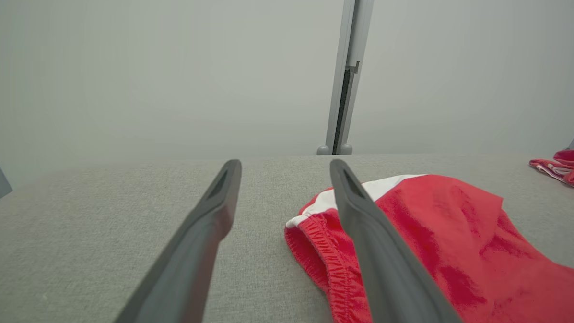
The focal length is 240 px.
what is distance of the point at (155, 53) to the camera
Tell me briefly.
Its depth is about 602 mm.
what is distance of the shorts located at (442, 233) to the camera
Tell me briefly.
Its depth is about 216 mm.
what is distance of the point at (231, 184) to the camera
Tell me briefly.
Its depth is about 85 mm.
